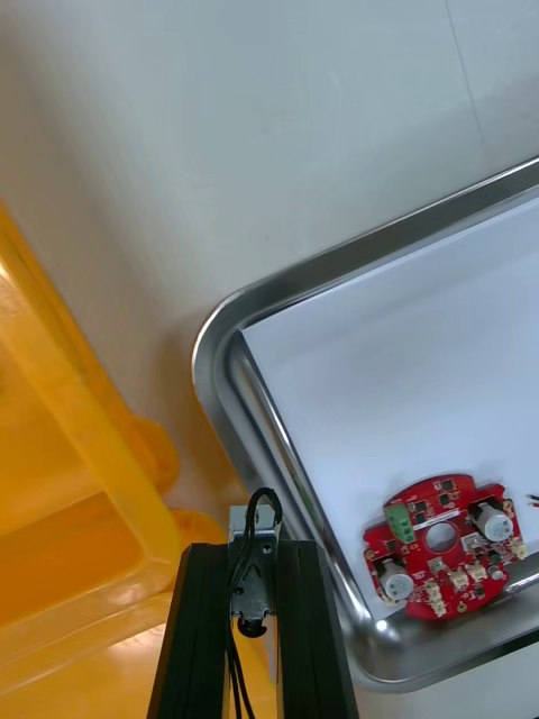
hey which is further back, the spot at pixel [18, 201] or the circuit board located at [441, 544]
The circuit board located at [441, 544].
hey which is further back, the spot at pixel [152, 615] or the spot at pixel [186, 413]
The spot at pixel [186, 413].
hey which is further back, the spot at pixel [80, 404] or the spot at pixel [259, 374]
The spot at pixel [259, 374].
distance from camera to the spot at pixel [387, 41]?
0.187 meters.
